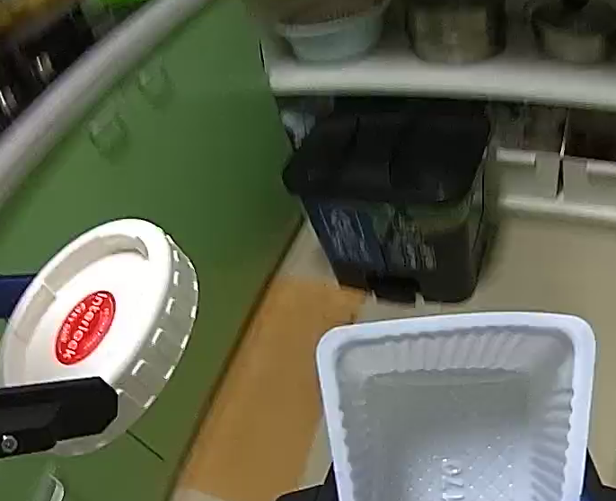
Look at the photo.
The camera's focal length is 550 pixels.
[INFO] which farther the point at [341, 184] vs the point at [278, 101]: the point at [278, 101]
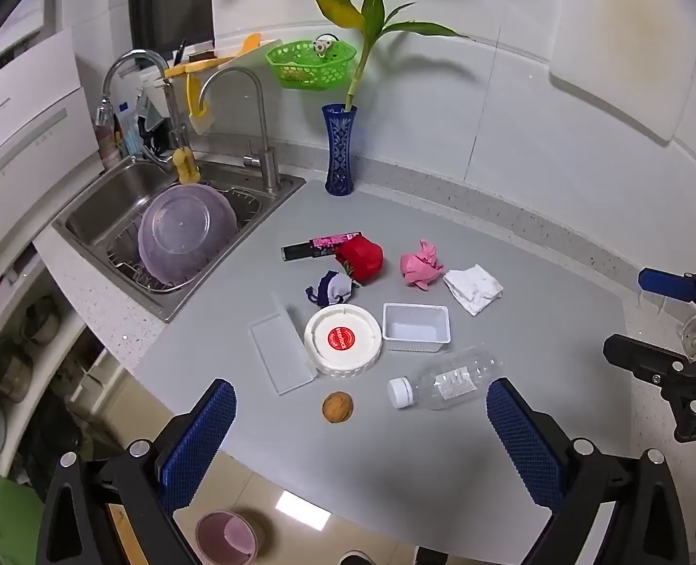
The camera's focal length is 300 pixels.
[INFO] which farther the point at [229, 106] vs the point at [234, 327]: the point at [229, 106]
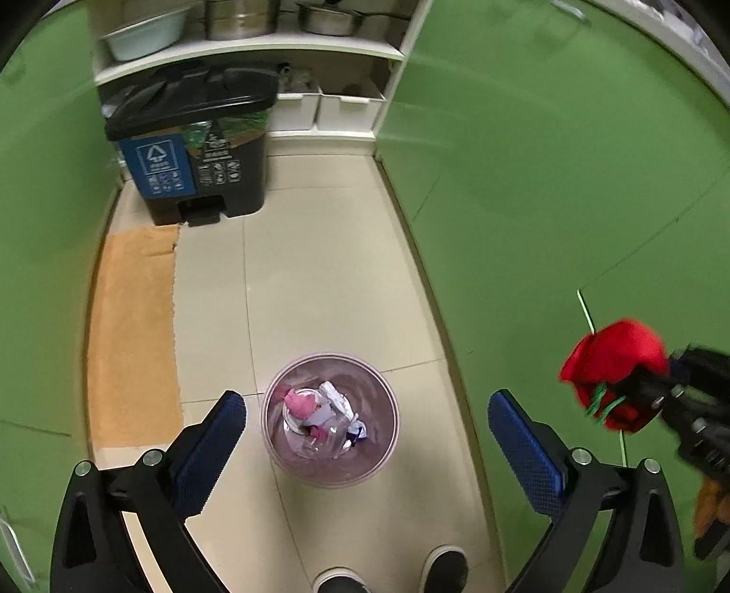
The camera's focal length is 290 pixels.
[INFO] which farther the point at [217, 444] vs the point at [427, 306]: the point at [427, 306]
